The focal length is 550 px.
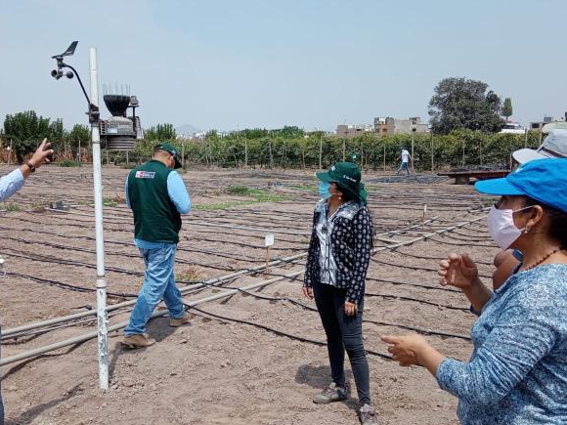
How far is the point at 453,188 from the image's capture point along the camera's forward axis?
66.4 feet

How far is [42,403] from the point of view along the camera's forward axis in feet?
12.0

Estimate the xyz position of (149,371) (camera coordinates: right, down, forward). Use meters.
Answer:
(-1.02, 1.21, 4.12)

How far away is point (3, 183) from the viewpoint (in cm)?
308

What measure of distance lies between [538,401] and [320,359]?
2942 mm

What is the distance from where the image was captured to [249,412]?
354cm

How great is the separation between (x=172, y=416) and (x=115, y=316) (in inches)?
84.7

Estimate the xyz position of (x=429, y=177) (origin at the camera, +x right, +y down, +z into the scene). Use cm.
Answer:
(667, -160, 2607)

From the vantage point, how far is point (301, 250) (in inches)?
332

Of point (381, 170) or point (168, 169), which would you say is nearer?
point (168, 169)

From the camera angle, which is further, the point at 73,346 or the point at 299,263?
the point at 299,263

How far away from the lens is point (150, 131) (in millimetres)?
41646

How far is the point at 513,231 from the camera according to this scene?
82.3 inches

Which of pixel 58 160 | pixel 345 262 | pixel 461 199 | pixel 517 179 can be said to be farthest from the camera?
pixel 58 160

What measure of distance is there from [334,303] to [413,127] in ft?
183

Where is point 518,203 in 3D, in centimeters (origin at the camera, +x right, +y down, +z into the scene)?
(65, -2, 159)

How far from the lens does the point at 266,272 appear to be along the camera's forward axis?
683 cm

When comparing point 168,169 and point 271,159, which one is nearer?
point 168,169

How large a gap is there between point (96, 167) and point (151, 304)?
4.49 ft

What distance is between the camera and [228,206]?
1446cm

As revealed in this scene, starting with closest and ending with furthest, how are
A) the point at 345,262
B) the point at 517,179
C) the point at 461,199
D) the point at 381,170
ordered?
the point at 517,179, the point at 345,262, the point at 461,199, the point at 381,170

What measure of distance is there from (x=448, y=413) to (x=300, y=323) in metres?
1.88

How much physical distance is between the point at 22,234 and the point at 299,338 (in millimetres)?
7377
